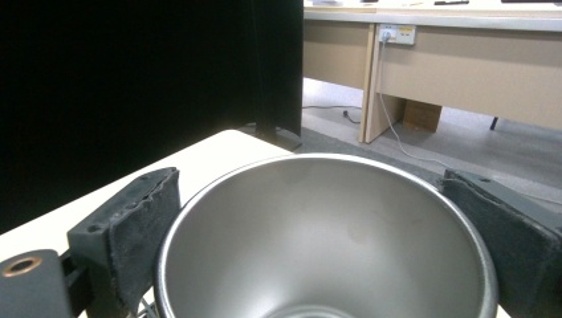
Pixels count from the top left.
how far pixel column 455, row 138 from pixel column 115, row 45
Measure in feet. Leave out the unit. 6
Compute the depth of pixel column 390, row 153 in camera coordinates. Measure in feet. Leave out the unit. 6
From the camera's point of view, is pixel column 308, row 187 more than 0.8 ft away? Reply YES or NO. NO.
